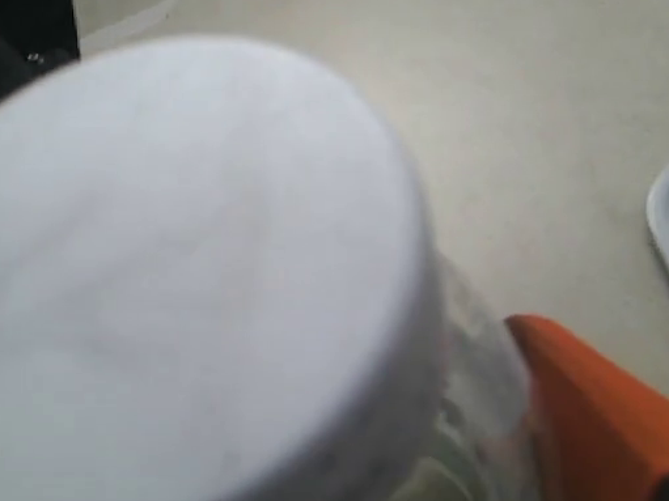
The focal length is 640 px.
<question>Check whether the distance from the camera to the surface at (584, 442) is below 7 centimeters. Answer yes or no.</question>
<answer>no</answer>
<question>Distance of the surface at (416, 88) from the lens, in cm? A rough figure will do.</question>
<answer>34 centimeters</answer>
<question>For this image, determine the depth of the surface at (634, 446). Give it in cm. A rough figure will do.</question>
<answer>8 centimeters</answer>
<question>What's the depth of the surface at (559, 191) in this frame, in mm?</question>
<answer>292 millimeters</answer>
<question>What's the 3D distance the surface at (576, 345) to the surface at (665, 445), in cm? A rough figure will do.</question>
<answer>3 centimeters</answer>
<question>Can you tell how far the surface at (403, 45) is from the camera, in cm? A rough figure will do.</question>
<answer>36 centimeters</answer>
